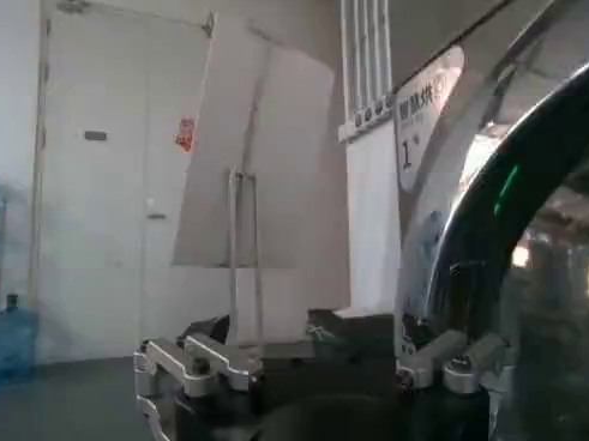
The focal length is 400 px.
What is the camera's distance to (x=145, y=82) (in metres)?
3.585

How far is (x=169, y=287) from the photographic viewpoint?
3501mm

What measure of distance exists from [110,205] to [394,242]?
2575mm

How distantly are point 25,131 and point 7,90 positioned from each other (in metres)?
0.349

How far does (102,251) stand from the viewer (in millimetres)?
3341

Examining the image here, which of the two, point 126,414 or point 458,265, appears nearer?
point 458,265

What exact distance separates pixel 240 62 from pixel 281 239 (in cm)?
72.7

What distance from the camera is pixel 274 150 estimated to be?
167.4 cm

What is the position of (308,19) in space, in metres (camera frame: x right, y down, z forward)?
(0.153, -2.104, 4.187)

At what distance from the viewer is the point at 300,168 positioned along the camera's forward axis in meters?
1.763

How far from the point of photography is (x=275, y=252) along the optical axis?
5.635 feet

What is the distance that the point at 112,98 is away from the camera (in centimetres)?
347.5

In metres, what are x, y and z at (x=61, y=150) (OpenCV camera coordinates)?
(-1.927, -0.579, 3.308)

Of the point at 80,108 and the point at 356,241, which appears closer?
the point at 356,241

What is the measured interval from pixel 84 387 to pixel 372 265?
6.442 feet

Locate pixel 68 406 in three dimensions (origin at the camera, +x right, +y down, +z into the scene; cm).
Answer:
(-121.6, 100.5, 212.0)

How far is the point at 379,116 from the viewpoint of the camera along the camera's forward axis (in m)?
1.932

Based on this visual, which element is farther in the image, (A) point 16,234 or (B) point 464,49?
(A) point 16,234

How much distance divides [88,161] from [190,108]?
39.30 inches

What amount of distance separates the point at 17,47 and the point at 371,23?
294.9 cm

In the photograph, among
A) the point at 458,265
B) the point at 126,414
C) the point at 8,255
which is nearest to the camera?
the point at 458,265

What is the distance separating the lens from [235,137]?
1.557m

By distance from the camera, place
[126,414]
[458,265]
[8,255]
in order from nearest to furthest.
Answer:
1. [458,265]
2. [126,414]
3. [8,255]
